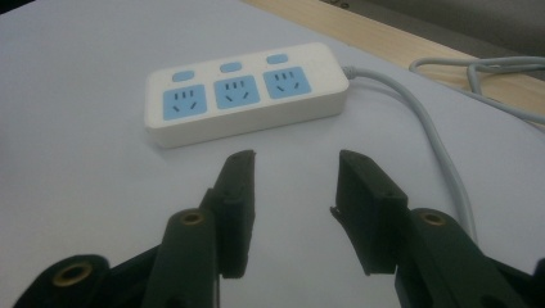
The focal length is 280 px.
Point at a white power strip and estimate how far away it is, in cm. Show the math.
Pixel: (228, 96)
Edges: (146, 112), (344, 76)
Span in the image = sqrt((344 - 146)^2 + (112 - 76)^2) = 201 px
Physical span ≈ 16.5 cm
Depth = focal length * physical span / span in the image = 280 * 16.5 / 201 = 23.0 cm
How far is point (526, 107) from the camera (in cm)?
27.9
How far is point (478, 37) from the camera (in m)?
1.546
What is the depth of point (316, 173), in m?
0.219
